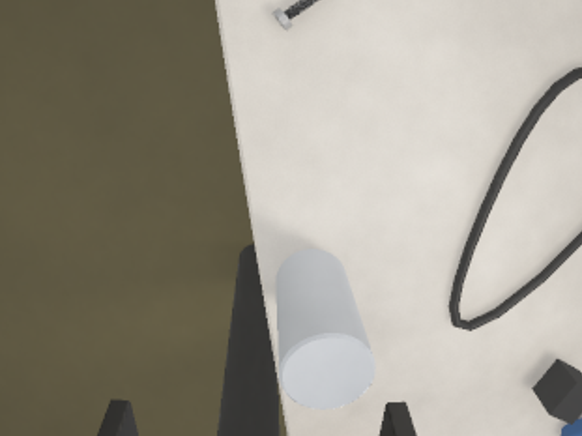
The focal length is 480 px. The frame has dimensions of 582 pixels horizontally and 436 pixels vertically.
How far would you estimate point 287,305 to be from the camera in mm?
216

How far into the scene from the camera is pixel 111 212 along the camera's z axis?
3.793ft

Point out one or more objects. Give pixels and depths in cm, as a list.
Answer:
- block (564, 392): 27.7 cm
- cylinder (320, 334): 18.1 cm
- bolt (304, 4): 21.2 cm

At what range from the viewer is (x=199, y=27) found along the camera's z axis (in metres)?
1.02

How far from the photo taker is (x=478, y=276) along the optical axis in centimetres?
27.2

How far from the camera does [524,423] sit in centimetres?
31.9

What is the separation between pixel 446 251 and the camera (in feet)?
0.87

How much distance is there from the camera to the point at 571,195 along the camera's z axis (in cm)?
25.8

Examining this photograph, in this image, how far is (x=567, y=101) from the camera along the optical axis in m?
0.24
